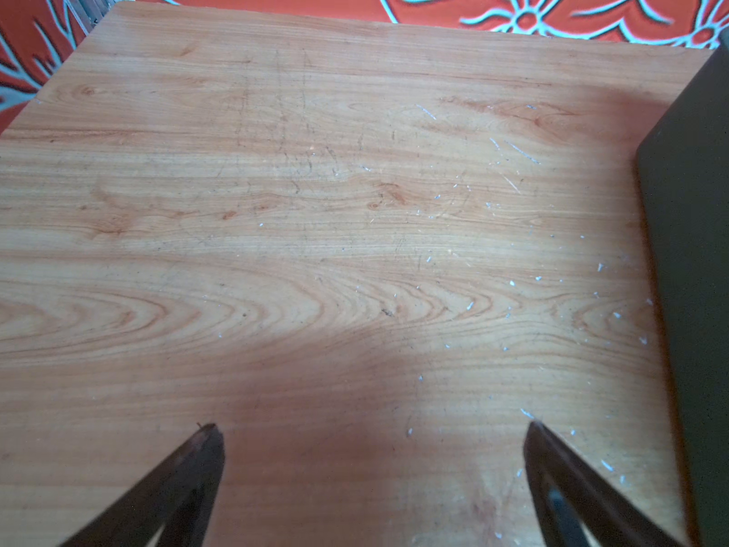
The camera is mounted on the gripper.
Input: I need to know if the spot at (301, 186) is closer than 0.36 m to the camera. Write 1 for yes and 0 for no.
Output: 1
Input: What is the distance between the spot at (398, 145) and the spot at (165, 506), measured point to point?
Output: That's roughly 0.239 m.
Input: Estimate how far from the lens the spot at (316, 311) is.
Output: Maybe 0.178 m.
